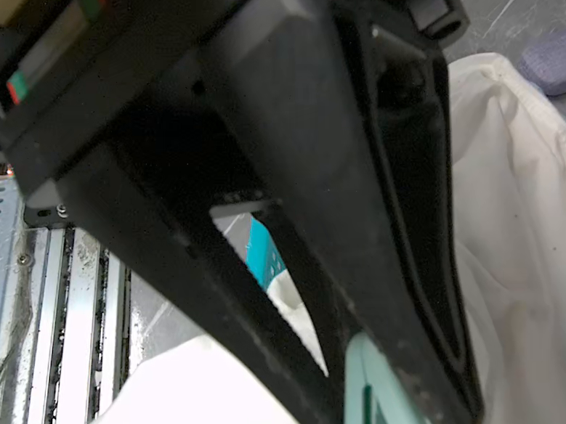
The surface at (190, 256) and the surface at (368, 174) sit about thirty-six millimetres from each other.
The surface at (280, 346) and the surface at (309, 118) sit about forty-three millimetres from each other.
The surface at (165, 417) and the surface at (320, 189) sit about one hundred seventy-four millimetres from each other.
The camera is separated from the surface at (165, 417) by two hundred fourteen millimetres.
